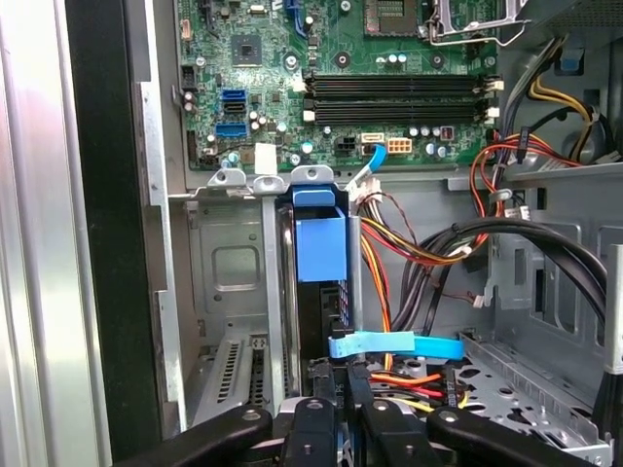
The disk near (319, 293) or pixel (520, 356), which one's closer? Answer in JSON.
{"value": "disk near (319, 293)"}
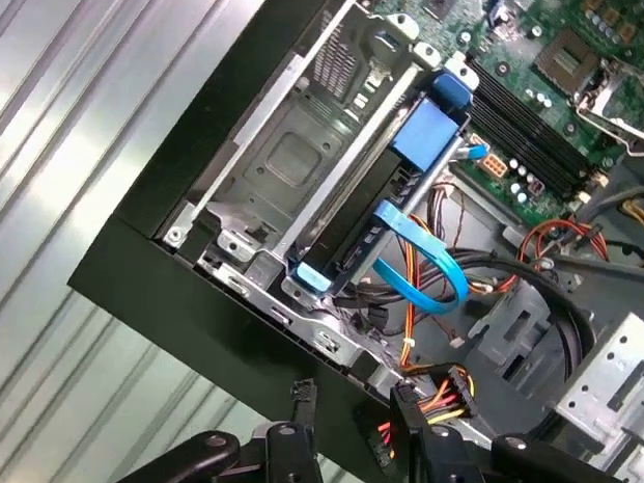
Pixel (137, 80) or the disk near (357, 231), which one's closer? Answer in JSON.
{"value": "disk near (357, 231)"}
